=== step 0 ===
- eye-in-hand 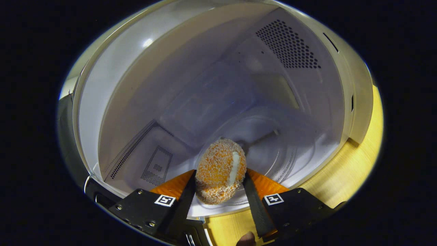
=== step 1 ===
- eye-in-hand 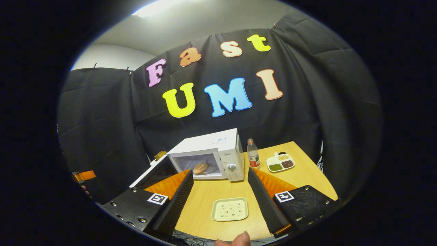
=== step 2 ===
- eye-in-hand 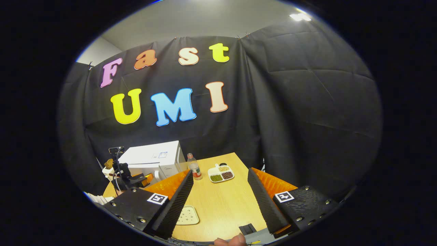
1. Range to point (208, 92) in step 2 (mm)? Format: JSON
{"value_mm": 862}
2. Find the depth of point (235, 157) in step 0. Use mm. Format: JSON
{"value_mm": 104}
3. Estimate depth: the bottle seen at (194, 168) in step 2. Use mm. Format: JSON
{"value_mm": 561}
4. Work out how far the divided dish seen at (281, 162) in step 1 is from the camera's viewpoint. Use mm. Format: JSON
{"value_mm": 515}
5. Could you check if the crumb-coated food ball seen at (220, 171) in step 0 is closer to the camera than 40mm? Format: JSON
{"value": false}
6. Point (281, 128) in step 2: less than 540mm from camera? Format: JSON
{"value": false}
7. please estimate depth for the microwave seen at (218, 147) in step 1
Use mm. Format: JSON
{"value_mm": 486}
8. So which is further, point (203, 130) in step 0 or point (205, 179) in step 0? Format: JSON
{"value": "point (203, 130) in step 0"}
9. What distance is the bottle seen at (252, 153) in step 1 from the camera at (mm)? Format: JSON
{"value_mm": 536}
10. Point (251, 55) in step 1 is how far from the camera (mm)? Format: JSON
{"value_mm": 740}
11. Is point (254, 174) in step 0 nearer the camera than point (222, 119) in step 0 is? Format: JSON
{"value": true}
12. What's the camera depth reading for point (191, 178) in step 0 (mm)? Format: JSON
{"value_mm": 109}
